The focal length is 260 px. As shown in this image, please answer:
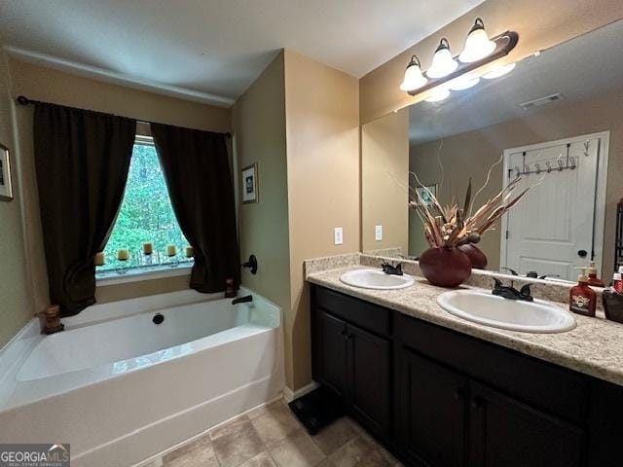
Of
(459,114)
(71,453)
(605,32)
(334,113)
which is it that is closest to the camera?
(605,32)

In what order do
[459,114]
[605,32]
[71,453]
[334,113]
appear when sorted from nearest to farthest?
[605,32] < [71,453] < [459,114] < [334,113]

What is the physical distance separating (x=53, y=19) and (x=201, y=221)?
1438 millimetres

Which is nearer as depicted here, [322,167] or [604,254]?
[604,254]

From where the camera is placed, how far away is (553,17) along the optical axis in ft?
3.64

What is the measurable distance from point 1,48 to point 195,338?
91.1 inches

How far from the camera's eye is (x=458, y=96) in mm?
1521

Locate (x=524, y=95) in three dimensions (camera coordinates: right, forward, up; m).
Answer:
(1.08, 1.30, 0.70)

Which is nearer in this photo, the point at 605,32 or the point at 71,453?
the point at 605,32

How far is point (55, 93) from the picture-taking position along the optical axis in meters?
1.82

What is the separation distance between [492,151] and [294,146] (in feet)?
3.81

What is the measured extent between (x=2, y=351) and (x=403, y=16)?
275 centimetres

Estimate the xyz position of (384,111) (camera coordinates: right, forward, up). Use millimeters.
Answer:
(525, 1830, 872)

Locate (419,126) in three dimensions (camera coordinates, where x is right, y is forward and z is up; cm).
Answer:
(74, 176, 73)

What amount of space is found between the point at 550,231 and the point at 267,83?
1.93 meters

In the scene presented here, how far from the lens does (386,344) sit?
1.30 metres

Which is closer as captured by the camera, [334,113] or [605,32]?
[605,32]

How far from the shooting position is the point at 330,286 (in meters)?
1.59

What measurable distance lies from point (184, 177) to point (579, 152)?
2561 millimetres

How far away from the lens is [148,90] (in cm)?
213

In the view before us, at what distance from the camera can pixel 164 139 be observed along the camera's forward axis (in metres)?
2.15

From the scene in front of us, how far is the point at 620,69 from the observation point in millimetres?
1035

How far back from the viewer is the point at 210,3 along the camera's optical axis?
128 centimetres
